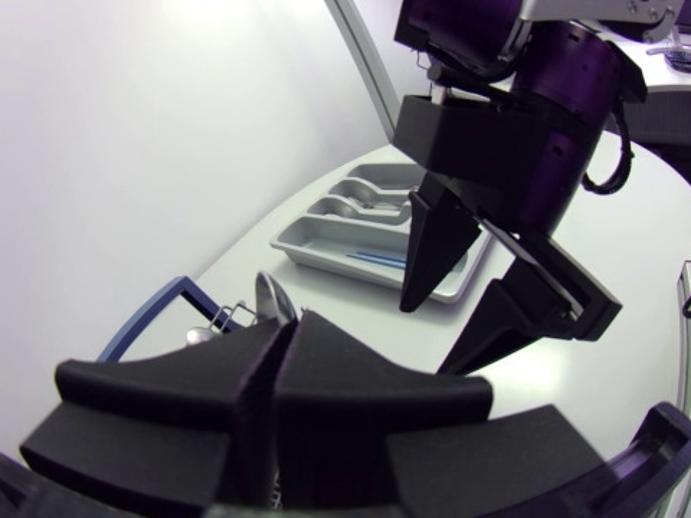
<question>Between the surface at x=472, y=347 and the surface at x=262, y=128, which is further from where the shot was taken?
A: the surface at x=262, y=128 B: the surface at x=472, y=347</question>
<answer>A</answer>
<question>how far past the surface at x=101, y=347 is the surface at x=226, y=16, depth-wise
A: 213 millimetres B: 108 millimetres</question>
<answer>B</answer>
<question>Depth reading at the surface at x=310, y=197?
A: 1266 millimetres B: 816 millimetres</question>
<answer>B</answer>
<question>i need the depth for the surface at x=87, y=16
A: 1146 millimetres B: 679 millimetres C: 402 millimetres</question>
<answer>C</answer>
